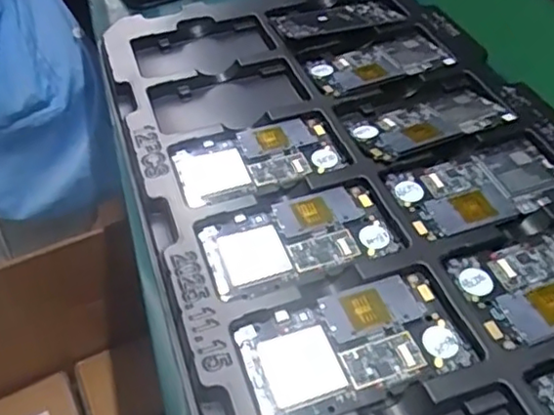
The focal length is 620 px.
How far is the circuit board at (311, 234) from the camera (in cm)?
43.0
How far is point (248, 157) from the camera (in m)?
0.49
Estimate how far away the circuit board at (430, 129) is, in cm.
50.9
